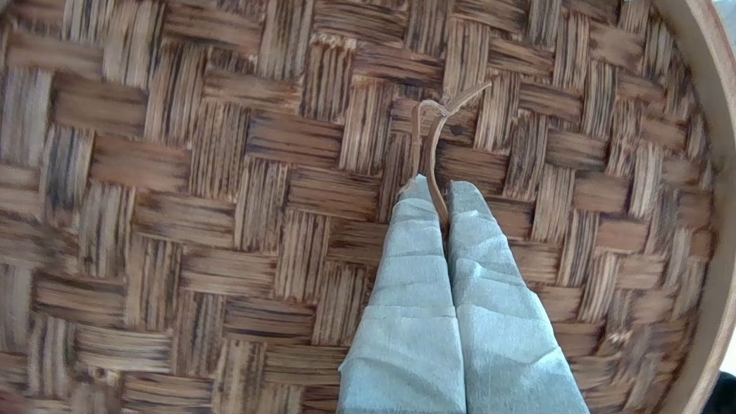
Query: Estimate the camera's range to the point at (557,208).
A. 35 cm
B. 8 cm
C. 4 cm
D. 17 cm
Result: D
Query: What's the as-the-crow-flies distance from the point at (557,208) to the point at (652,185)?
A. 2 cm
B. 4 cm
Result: B
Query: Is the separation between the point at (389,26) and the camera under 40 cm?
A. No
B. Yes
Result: B
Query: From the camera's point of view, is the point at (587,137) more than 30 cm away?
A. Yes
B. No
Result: B
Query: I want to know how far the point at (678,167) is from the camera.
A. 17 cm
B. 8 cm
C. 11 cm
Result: A
